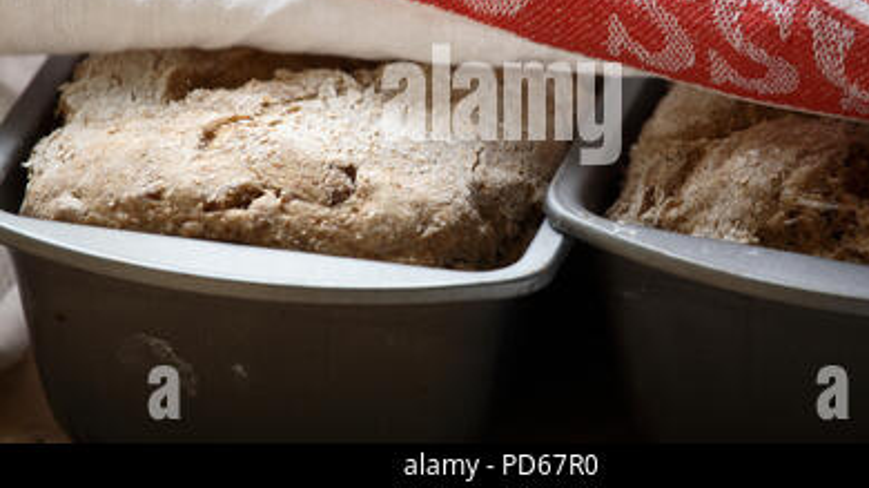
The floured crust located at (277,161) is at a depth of 39 centimetres.
